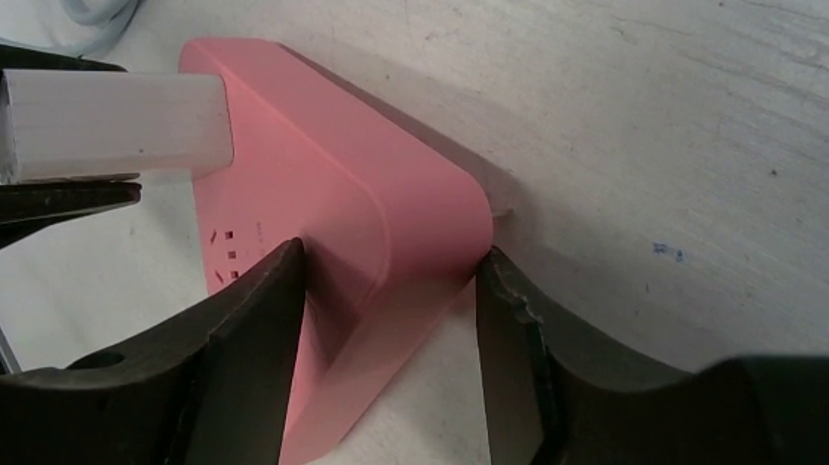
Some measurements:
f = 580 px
I want to know how far the pink triangular plastic socket block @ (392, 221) is from the camera. Round it. Tell me briefly.
That's 5 in.
